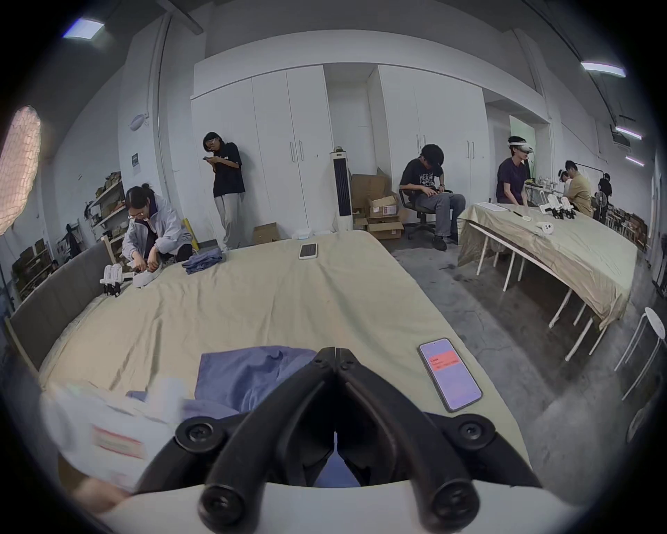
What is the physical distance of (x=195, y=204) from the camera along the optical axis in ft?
8.577

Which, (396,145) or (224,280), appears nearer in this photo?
(224,280)

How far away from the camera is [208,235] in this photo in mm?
2883

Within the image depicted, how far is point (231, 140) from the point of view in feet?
6.424

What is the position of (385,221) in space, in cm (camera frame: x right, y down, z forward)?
(62.8, -55.0, 227.4)

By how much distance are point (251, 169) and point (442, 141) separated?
102.97 inches

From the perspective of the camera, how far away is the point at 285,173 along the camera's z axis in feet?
7.345

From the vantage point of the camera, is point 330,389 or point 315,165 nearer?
point 330,389

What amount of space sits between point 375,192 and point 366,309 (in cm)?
223.1

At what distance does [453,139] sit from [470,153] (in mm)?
384

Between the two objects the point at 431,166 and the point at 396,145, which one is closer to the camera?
the point at 431,166

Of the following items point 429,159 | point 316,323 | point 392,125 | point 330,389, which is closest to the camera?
point 330,389

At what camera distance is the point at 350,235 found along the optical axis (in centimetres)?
100.9

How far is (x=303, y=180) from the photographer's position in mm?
2301

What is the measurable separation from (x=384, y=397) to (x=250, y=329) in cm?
47.6

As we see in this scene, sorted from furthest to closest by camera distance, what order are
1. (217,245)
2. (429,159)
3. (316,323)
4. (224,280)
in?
1. (217,245)
2. (429,159)
3. (224,280)
4. (316,323)

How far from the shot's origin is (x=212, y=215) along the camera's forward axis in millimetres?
2333

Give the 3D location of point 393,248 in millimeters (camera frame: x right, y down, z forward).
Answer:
(612, -197, 1959)

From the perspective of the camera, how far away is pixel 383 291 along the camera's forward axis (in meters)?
0.558

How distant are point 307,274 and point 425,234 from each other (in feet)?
6.639

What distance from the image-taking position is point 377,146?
256.1 centimetres

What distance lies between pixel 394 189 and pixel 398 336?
2457mm

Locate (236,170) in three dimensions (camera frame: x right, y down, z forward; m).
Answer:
(-1.148, -1.146, 1.995)
